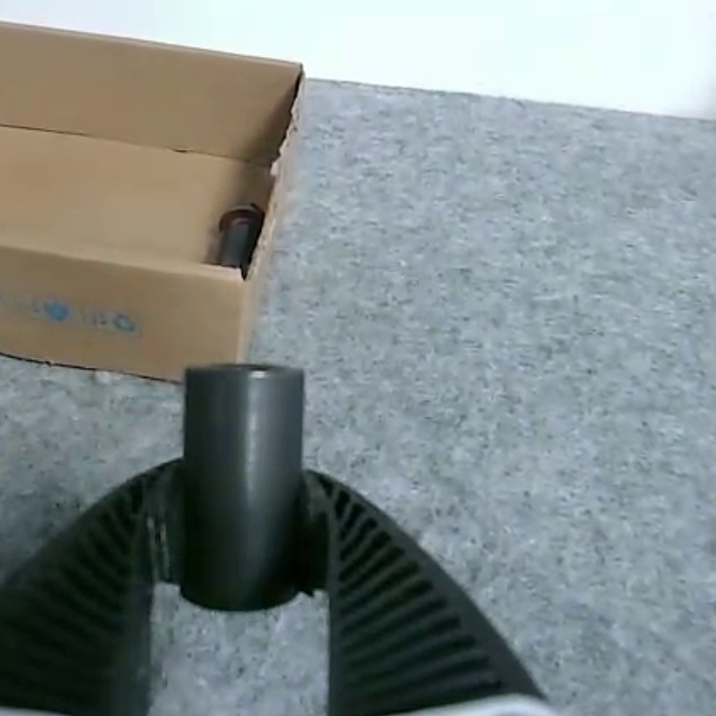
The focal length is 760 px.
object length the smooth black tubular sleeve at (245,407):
4 cm.
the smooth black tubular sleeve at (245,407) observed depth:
12 cm.
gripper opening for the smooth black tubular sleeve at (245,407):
2 cm.
